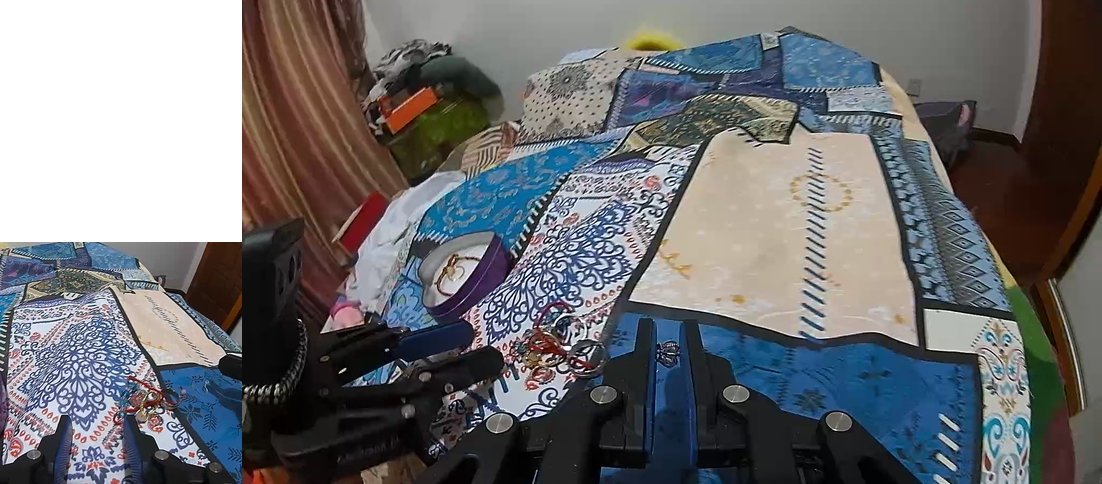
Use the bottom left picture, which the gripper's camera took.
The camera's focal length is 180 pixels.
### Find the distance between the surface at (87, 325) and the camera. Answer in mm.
Roughly 203 mm.

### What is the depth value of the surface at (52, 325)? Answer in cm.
Roughly 24.4 cm.

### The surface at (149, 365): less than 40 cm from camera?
Yes.

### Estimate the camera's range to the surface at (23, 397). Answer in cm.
Roughly 16.0 cm.

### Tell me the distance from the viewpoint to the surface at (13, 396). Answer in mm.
Roughly 162 mm.

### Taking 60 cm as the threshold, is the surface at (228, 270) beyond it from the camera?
Yes.

